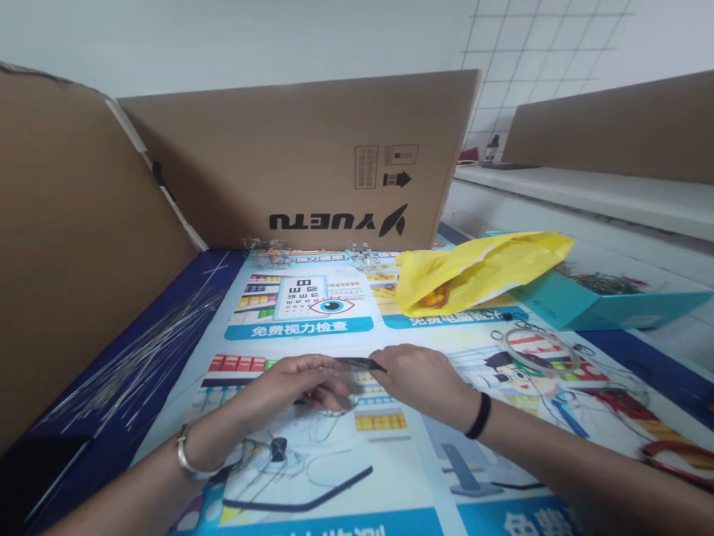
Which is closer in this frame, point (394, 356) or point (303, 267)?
point (394, 356)

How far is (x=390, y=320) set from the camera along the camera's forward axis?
1.378 ft

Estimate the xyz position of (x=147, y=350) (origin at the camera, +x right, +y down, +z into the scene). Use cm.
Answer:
(-33.8, 17.6, 34.8)

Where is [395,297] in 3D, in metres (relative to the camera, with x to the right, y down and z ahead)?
(0.074, 0.077, 0.477)

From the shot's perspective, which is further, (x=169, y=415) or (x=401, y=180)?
(x=401, y=180)

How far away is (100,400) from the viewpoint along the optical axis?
274mm

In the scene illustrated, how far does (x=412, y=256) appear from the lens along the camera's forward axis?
0.539 m

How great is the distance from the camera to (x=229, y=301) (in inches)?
17.96

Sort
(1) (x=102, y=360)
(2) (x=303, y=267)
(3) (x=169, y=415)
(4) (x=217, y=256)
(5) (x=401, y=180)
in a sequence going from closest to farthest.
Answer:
1. (3) (x=169, y=415)
2. (1) (x=102, y=360)
3. (5) (x=401, y=180)
4. (2) (x=303, y=267)
5. (4) (x=217, y=256)

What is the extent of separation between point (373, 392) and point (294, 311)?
0.705 feet

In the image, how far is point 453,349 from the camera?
0.367 meters

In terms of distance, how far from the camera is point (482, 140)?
1033mm

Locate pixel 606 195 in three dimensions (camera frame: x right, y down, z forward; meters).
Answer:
(0.463, -0.181, 0.487)

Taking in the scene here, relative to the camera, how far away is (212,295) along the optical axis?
0.476 m

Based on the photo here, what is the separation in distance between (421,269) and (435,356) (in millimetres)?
262

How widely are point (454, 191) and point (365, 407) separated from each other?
95.0 cm

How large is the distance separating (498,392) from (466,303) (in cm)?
15.6

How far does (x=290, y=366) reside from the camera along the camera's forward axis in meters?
0.253

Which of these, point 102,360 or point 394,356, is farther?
point 102,360

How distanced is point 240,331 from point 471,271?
442 mm

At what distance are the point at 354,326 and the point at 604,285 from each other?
1.299ft

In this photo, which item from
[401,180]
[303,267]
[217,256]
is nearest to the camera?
[401,180]

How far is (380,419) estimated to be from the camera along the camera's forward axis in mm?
274
